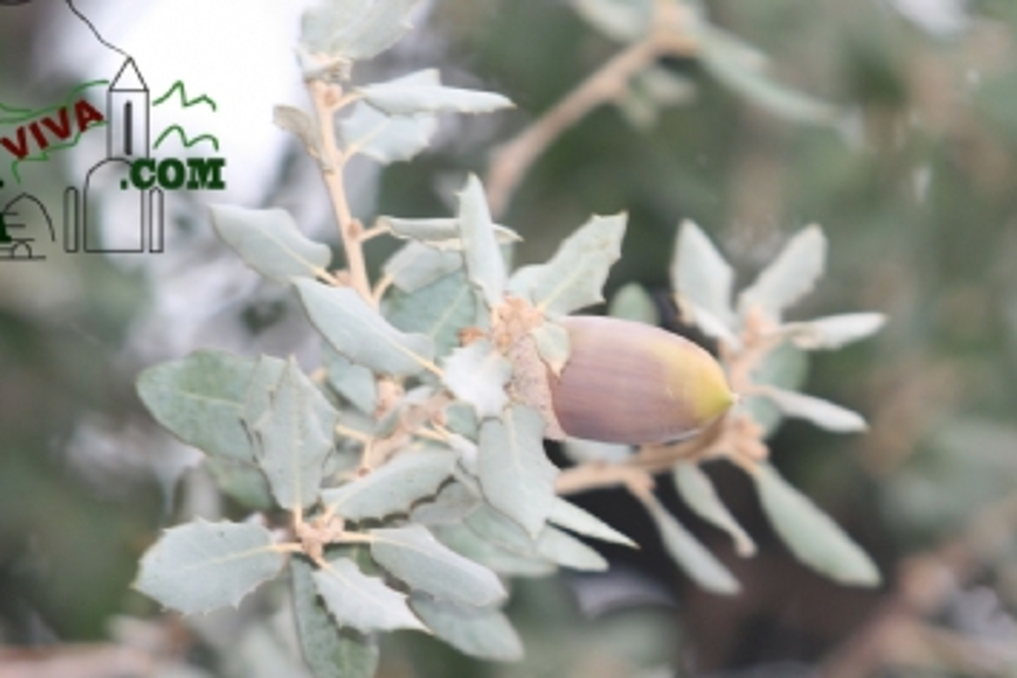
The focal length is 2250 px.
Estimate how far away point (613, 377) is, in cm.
28.1
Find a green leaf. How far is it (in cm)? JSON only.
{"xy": [331, 644], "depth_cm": 29.2}
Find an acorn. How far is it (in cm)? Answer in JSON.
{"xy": [636, 383], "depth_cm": 28.0}
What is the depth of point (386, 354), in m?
0.278
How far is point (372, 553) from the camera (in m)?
0.290
